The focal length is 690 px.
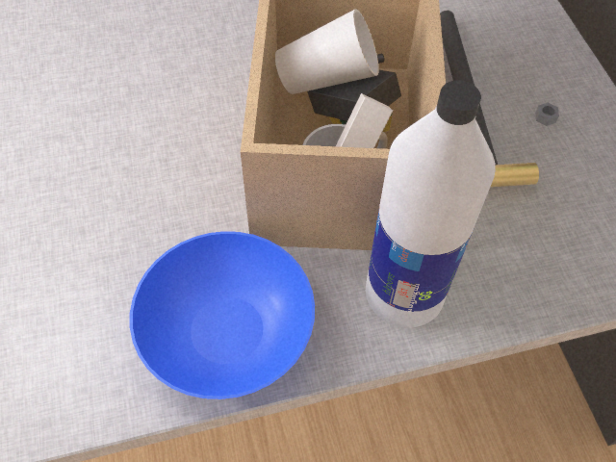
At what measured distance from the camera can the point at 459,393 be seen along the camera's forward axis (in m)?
1.466

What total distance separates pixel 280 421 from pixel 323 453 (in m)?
0.110

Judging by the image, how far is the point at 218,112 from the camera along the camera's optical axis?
0.907 meters

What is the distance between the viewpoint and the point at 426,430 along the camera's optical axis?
1422mm

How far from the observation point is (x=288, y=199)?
0.719m

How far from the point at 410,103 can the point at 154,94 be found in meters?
0.338

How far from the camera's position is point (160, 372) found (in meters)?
0.674

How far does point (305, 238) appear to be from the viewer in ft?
2.565

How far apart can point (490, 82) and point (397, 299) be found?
0.396 meters

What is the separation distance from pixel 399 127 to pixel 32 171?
463 mm

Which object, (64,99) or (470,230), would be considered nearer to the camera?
(470,230)

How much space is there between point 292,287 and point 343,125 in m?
0.194

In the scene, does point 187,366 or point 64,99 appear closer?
point 187,366

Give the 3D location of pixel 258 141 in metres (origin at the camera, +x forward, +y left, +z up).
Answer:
(0.716, 0.051, 0.092)

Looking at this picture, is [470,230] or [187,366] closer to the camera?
[470,230]

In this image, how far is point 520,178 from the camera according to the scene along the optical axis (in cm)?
83.0

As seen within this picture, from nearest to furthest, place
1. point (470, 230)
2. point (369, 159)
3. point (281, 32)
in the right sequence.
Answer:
point (470, 230), point (369, 159), point (281, 32)

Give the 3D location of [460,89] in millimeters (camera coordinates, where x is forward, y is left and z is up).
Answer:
(510, -112, 104)

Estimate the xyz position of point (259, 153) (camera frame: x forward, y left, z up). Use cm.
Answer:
(65.7, 4.6, 7.3)

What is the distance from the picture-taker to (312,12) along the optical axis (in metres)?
0.875

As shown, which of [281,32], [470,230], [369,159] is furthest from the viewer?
[281,32]

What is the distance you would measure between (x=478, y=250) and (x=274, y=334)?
25.6 centimetres

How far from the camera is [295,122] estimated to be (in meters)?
0.895
